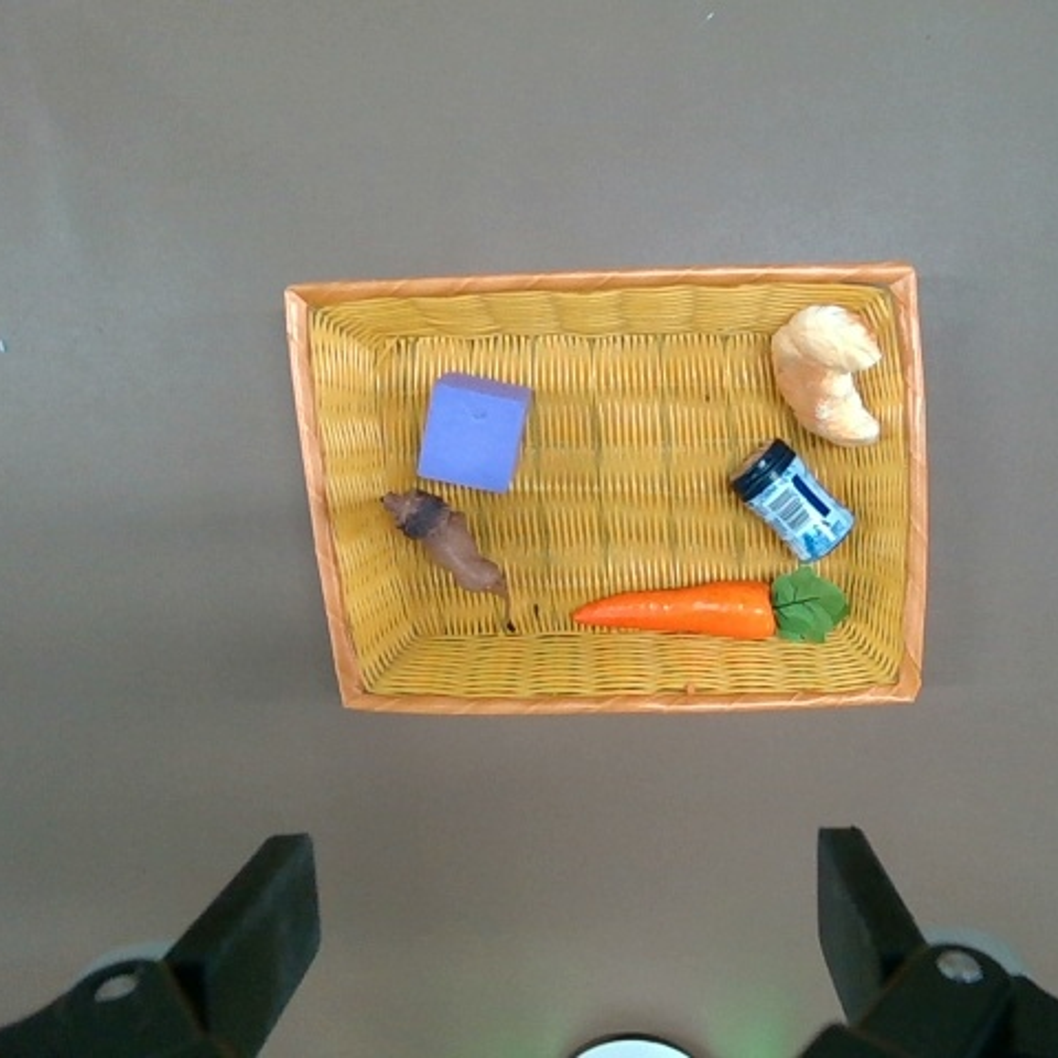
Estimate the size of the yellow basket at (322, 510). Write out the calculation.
True size ≈ 39.9 cm
Edge pixels: (309, 504), (928, 482)
Size in the image = √((928 − 309)² + (504 − 482)²) = 619 px
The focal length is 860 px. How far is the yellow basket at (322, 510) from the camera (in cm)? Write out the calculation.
Depth = focal length × true size ÷ size in the image = 860 × 39.9 ÷ 619 = 55.4 cm
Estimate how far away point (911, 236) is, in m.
0.572
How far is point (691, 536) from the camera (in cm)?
61.3
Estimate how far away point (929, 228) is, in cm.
57.1
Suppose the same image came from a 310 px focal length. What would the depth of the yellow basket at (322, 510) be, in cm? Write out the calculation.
Depth = focal length × true size ÷ size in the image = 310 × 39.9 ÷ 619 = 20.0 cm
